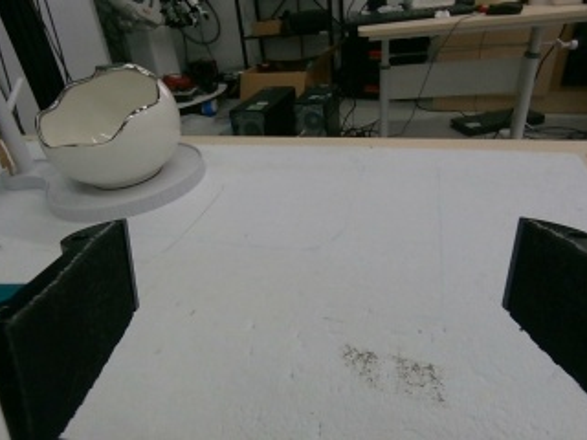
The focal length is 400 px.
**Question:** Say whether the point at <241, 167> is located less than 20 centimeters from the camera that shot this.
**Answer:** No

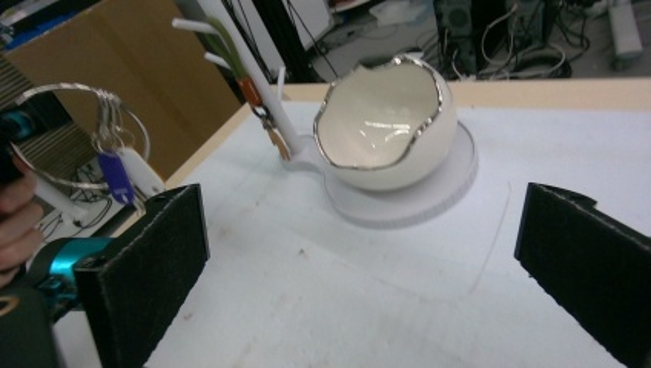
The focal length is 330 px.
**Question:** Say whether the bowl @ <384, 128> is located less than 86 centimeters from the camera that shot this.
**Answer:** Yes

